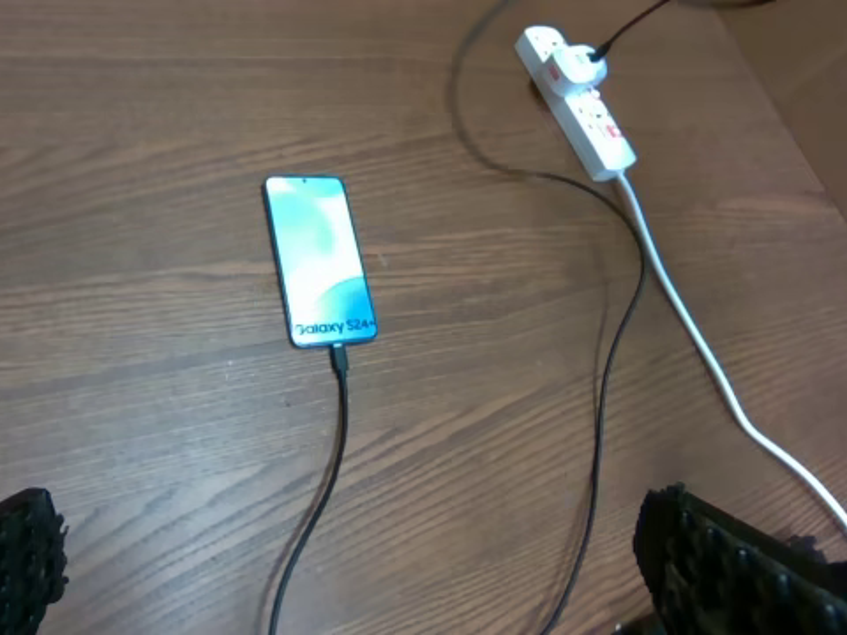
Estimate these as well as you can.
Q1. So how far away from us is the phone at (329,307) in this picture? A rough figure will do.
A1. Around 19 inches.

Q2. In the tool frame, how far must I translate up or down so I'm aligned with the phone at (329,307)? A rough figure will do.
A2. 5 inches down.

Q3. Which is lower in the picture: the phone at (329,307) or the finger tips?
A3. The finger tips.

